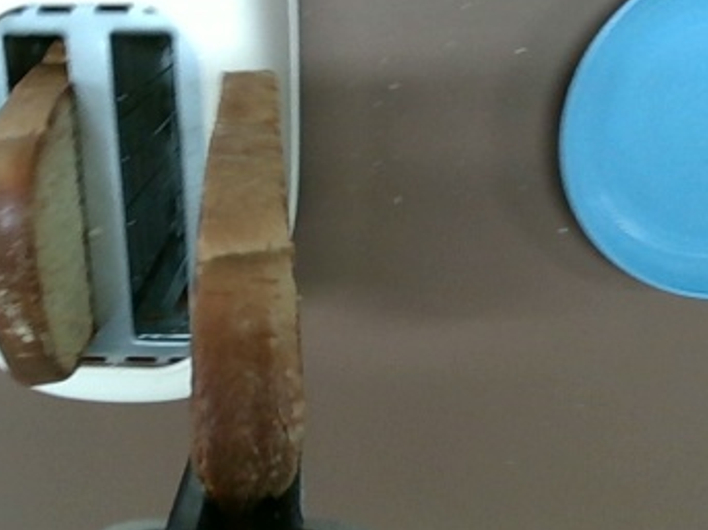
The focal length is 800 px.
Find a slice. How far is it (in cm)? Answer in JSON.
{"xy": [27, 205], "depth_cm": 25.7}
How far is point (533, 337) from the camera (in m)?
0.50
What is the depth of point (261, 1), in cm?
31.1
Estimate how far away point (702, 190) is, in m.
0.46
